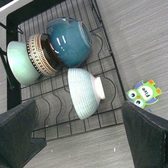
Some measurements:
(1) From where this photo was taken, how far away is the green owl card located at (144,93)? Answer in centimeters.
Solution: The green owl card located at (144,93) sits about 32.1 centimeters away.
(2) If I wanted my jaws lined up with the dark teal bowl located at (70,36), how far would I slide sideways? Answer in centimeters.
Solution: 2.0 centimeters left.
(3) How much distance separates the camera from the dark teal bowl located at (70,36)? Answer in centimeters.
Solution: 30.9 centimeters, roughly.
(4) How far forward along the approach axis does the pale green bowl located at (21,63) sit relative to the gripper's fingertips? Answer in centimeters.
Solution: 18.4 centimeters along the approach axis.
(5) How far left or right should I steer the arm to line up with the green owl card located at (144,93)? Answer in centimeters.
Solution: Maybe 13.6 centimeters right.
